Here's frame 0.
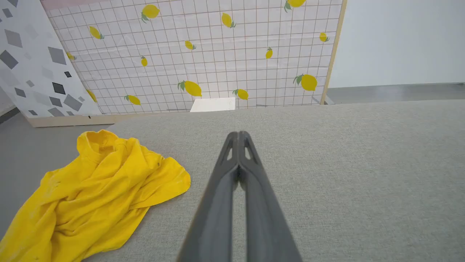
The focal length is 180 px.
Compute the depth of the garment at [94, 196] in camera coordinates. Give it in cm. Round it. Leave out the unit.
19

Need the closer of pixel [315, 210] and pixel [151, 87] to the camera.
pixel [315, 210]

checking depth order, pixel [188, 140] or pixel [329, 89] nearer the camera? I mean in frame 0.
pixel [188, 140]

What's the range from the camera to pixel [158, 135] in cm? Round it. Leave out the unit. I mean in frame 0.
38

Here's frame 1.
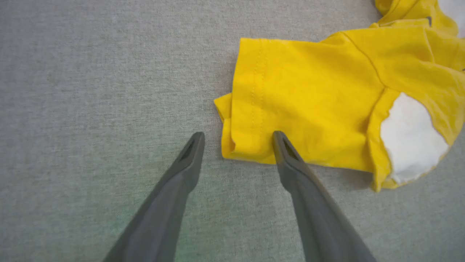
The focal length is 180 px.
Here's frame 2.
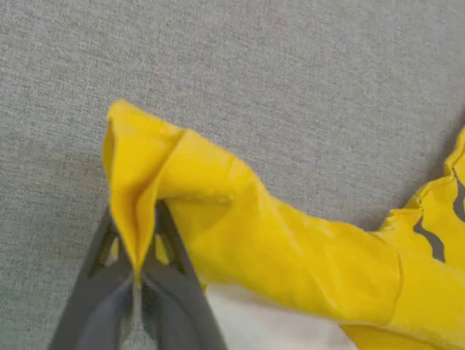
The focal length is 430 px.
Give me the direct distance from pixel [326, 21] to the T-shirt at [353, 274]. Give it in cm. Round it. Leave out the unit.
14

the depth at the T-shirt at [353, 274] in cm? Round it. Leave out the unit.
15

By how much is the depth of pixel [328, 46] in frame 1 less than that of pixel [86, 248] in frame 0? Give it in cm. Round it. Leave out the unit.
6

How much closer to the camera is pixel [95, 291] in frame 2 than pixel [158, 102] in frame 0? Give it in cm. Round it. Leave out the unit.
91

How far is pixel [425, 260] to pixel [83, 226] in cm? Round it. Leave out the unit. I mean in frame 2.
12

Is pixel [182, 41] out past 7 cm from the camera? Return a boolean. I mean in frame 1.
True

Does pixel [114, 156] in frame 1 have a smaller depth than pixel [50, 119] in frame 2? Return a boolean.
True

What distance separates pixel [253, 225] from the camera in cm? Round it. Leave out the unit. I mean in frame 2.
12

